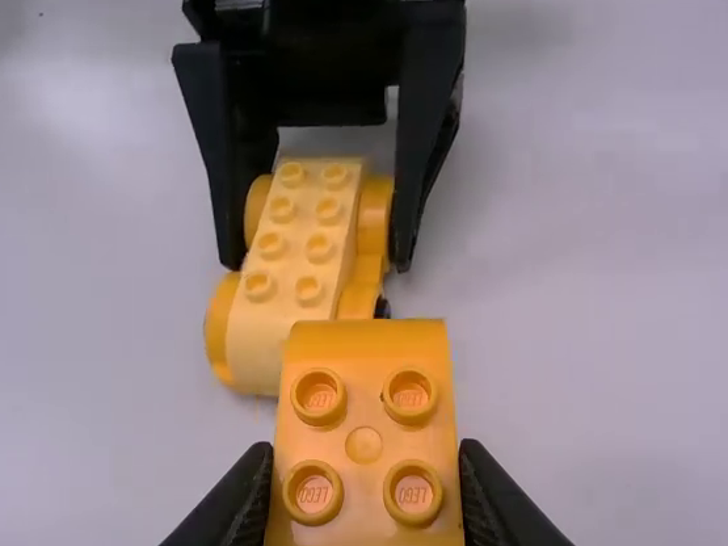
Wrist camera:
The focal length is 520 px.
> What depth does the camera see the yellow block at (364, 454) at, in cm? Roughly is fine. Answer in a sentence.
It's about 9 cm away.
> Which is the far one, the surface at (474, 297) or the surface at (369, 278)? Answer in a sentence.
The surface at (474, 297) lies farther out.
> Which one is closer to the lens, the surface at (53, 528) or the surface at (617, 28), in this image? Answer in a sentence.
The surface at (53, 528) is nearer.
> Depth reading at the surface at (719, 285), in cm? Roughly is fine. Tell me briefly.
Roughly 19 cm.
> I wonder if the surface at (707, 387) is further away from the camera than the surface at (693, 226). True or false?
false
